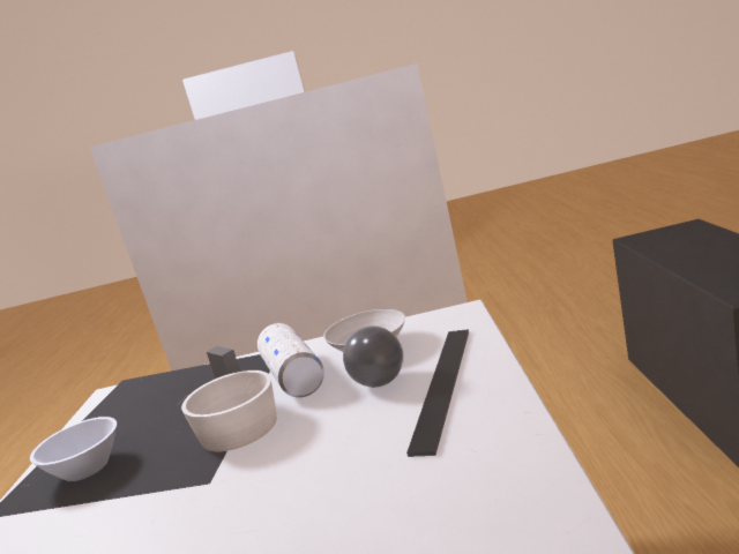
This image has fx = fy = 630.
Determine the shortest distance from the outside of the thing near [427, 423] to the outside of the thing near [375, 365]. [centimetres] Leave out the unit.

3.5

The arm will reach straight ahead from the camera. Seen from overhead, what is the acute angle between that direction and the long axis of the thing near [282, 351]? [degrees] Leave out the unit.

17

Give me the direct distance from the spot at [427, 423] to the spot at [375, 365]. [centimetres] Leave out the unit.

9.5

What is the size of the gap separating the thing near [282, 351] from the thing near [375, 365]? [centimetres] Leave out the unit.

2.8

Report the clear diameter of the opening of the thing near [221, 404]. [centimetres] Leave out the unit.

8.7

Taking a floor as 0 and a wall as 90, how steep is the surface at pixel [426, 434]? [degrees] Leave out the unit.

0

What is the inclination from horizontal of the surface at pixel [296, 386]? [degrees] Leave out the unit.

90

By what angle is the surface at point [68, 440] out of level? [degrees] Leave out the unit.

61

